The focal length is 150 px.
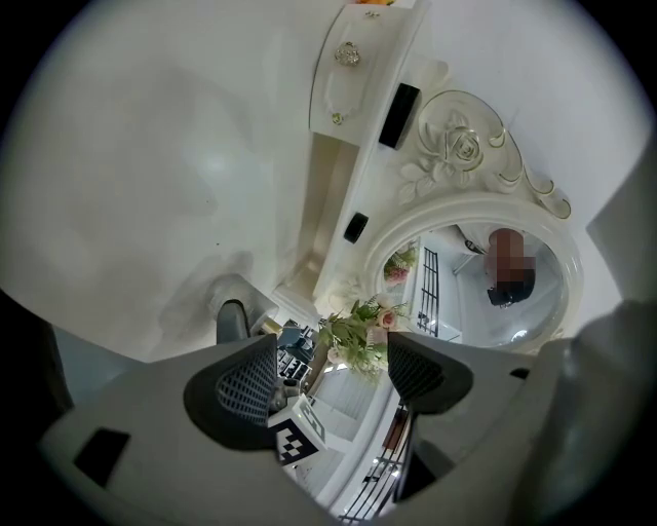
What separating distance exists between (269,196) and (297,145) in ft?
0.24

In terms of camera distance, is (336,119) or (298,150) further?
(298,150)

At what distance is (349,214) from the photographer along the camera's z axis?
0.686ft

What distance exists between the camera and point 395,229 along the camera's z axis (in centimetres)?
28.7

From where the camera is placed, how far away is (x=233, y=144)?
0.10 meters

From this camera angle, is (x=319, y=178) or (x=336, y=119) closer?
(x=336, y=119)

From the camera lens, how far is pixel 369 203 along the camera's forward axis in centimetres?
29.1

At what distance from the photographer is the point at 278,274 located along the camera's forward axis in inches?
13.40

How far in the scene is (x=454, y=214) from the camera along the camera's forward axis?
8.54 inches

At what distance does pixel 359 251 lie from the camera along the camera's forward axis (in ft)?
1.21

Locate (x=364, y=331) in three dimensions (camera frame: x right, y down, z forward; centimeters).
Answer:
(6.6, 13.2, 27.6)

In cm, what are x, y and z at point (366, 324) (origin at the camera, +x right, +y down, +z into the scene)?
(7.1, 12.0, 28.3)

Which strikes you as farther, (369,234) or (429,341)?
(369,234)

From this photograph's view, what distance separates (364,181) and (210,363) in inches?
8.39

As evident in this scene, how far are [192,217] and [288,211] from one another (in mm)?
151

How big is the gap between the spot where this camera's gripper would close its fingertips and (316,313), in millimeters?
249

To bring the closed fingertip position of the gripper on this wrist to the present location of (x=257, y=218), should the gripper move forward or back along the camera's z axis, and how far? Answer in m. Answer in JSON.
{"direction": "forward", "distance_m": 0.075}

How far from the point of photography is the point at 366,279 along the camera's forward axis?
0.41m

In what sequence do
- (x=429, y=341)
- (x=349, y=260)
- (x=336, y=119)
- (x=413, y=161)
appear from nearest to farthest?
(x=429, y=341), (x=336, y=119), (x=413, y=161), (x=349, y=260)

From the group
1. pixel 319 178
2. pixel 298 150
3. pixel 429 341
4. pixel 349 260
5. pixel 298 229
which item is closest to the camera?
pixel 429 341

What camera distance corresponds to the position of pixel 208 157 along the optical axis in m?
0.09

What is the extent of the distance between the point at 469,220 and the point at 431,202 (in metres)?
0.07

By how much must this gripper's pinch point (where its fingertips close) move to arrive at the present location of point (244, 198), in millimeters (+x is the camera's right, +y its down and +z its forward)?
(-101, -122, 40)

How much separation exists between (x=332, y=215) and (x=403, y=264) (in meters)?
0.27

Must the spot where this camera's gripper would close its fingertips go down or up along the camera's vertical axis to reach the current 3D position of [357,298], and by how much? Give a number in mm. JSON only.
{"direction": "down", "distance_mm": 63}

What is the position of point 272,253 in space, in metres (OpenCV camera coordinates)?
(-0.103, -0.016, 0.268)

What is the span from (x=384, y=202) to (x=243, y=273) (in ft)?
0.91
